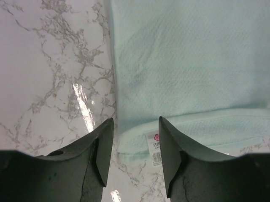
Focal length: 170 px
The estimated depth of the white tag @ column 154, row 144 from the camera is 22.9 centimeters.
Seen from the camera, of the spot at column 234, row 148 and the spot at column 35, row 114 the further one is the spot at column 234, row 148.
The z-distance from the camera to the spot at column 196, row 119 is 24.9 centimeters.
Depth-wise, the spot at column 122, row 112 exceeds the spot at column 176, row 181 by 14.5 centimeters.
